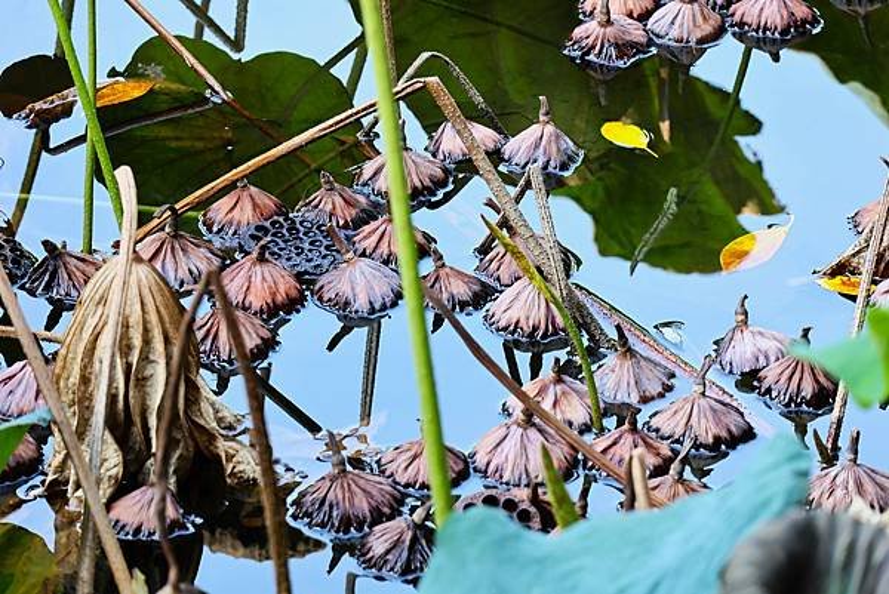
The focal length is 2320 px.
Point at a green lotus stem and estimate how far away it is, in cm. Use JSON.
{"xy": [559, 310], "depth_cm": 199.4}
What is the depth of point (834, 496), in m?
1.929
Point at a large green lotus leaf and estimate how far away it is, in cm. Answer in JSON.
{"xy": [224, 129], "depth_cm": 262.1}
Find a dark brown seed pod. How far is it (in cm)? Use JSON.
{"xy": [345, 499], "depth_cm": 197.6}
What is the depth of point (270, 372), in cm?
220.7
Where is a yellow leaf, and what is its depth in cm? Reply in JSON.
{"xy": [753, 248], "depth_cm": 239.0}
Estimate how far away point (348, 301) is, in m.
2.285
